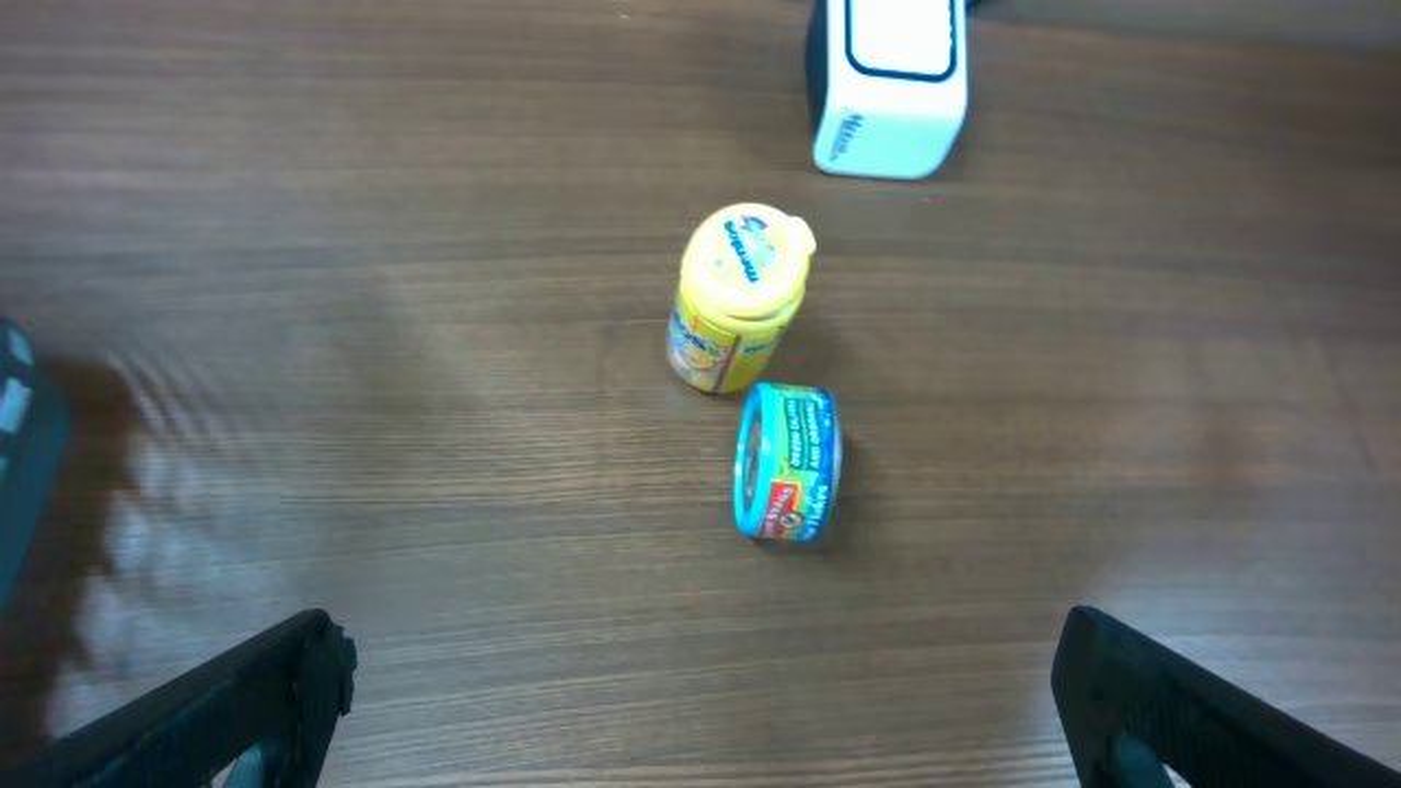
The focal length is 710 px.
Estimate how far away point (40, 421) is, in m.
0.307
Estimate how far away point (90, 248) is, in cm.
37.4
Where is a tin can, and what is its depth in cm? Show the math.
Position in the image: (791, 427)
Endpoints: (781, 539), (795, 386)
Size in pixels = √((795 - 781)² + (539 - 386)²) = 154 px
Actual size ≈ 6.9 cm
Depth = focal length · actual size / size in pixels = 710 · 6.9 / 154 = 31.8 cm
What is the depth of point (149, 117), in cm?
41.3
